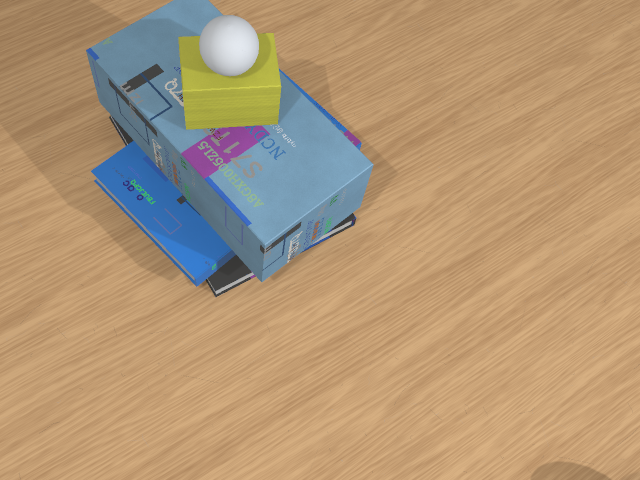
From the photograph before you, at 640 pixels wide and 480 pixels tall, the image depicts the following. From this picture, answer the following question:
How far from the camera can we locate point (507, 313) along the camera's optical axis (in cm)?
69.2

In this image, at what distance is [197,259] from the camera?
648 millimetres

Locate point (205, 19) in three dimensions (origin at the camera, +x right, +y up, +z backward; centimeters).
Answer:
(-9.7, 18.7, -66.2)

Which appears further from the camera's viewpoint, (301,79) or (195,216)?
(301,79)

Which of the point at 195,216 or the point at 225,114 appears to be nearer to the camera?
the point at 225,114

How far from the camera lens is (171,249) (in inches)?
25.56

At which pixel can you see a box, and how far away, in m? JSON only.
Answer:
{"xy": [230, 93], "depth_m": 0.578}

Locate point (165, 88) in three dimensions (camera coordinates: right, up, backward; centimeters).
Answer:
(-12.4, 12.2, -62.8)

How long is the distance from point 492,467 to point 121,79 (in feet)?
1.418

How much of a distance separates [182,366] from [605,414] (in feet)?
1.172

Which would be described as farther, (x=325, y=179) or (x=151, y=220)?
(x=151, y=220)

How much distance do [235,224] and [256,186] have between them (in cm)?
3.4

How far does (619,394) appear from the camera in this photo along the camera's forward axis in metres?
0.670

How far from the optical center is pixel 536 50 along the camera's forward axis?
2.706 ft

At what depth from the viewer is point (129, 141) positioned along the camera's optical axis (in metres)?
0.710

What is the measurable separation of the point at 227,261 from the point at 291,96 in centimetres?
15.0

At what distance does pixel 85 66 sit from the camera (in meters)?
0.759

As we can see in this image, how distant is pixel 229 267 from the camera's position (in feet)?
2.189
